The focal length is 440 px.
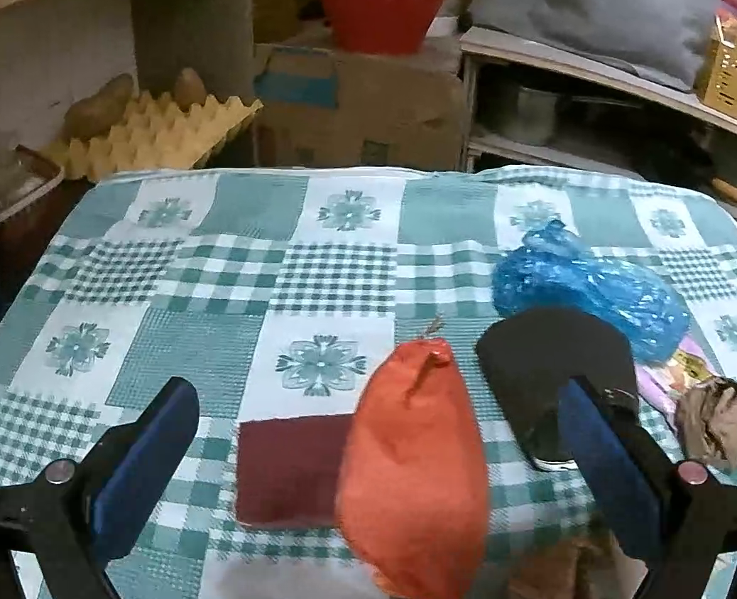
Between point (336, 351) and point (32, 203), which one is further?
point (32, 203)

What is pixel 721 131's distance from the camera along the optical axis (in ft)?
2.19

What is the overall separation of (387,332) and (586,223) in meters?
0.23

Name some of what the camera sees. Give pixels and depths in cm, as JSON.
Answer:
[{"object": "crumpled orange plastic bag", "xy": [415, 475], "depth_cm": 17.7}]

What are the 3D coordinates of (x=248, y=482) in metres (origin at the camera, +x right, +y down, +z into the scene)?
(-0.053, 0.082, 0.179)

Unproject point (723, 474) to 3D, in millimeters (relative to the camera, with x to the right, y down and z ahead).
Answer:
(205, 109, 178)

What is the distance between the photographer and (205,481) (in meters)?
0.19

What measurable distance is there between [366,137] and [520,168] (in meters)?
0.36

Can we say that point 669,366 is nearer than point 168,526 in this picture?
No

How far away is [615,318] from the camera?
23.1cm

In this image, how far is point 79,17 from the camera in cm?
49.2

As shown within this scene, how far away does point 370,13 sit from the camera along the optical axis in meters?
0.60

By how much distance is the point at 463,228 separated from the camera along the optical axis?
0.34 meters

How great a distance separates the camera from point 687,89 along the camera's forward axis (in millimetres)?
595

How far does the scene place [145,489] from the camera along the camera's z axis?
76 mm

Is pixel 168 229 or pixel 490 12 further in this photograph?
pixel 490 12

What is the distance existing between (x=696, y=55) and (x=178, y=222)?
884 millimetres

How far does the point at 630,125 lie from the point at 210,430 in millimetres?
1041
